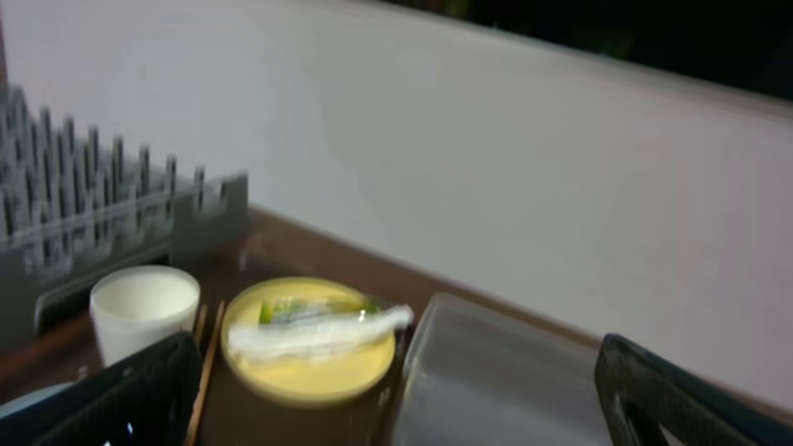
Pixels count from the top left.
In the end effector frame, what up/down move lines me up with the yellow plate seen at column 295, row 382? 23.2 cm down.
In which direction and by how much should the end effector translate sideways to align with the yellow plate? 9.6 cm to the left.
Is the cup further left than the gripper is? Yep.
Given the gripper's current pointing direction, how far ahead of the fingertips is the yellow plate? 21.6 cm.
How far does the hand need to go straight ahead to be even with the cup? 21.3 cm.
